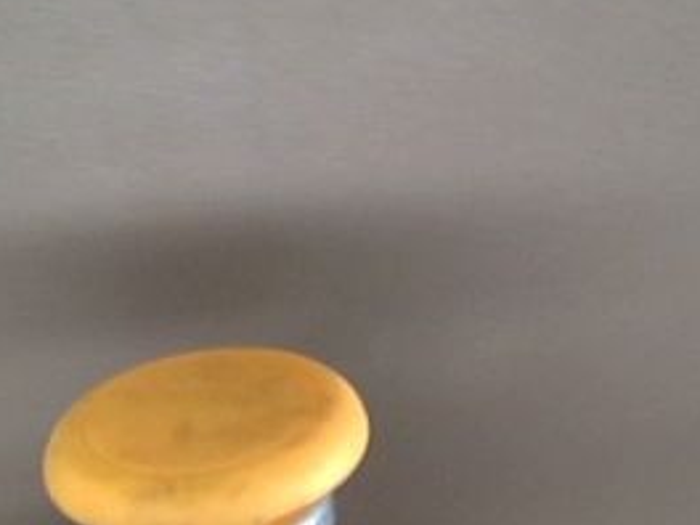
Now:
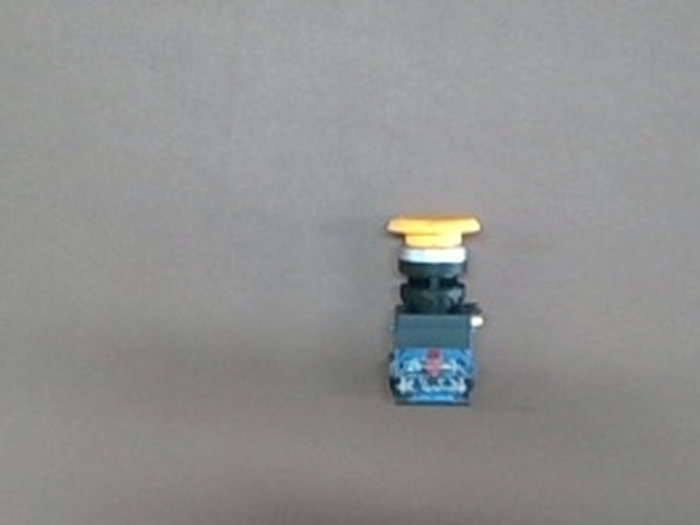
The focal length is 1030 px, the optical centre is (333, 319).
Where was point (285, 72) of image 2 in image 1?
[357, 125]
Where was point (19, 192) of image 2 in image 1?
out of view
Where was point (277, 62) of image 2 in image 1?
[340, 109]
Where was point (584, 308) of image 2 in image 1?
out of view
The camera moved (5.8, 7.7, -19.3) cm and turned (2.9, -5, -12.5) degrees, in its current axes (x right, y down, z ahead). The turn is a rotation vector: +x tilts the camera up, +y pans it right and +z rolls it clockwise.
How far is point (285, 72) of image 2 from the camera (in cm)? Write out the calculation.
Same point in image 1: (357, 125)
Lens distortion: small
With the camera's turn undone = (357, 125) rotated by (-2.9, 5, 12.5) degrees = (482, 196)
Shift in x = 482 - 285 = 197 px
Pixels from centre = 482 - 333 = 149 px
Depth = (focal length × move right - pixels from centre × move ahead) / shift = (1030 × 5.8 - 149 × (-19.3)) / 197 = (5974 - (-2875.7)) / 197 = 8849.7 / 197 = 44.9 cm
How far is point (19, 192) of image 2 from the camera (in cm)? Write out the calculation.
Same point in image 1: out of view, so can't triangulate
Depth ≈ 45.9 cm
